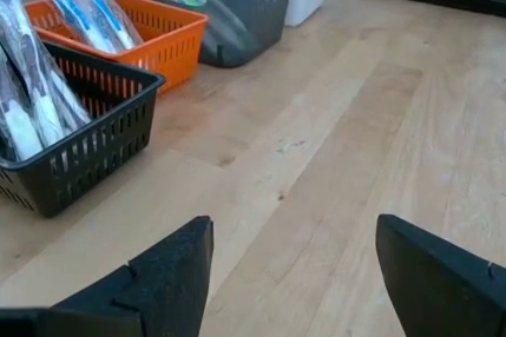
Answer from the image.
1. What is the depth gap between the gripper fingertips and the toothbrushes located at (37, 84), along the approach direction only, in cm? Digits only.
16.1
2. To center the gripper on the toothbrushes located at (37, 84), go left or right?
left
